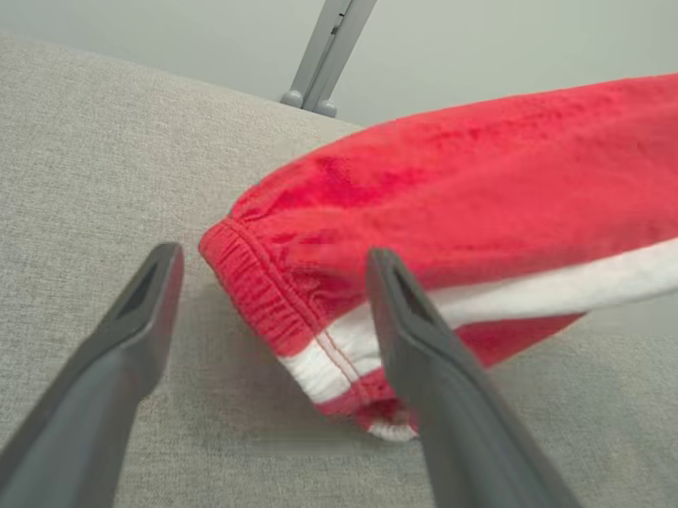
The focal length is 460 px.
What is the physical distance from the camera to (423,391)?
0.258 ft

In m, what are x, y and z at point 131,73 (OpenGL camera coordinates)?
(-0.172, 0.153, -0.357)

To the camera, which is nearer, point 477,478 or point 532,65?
point 477,478

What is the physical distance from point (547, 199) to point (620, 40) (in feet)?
3.094

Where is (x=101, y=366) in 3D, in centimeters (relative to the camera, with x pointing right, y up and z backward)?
(-3.6, -1.7, -6.6)

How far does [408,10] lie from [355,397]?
0.763 m

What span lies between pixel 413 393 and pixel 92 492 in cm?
5.3

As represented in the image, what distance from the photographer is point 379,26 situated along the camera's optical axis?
2.530 ft

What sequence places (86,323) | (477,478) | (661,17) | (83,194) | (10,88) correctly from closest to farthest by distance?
(477,478)
(86,323)
(83,194)
(10,88)
(661,17)

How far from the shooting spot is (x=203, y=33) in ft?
2.284

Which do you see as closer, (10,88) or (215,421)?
(215,421)

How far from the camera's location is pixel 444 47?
82.5cm

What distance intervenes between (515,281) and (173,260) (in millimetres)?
108

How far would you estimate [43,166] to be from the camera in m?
0.227

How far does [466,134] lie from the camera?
185 mm

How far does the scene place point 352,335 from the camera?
152 mm

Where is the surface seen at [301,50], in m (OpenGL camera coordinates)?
(-0.061, 0.347, -0.761)

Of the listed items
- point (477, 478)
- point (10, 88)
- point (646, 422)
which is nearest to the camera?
point (477, 478)

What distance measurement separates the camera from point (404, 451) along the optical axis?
0.214 meters

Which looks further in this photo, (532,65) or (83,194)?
(532,65)

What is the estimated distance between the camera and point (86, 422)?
6.0 cm

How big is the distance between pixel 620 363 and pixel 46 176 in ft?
1.266
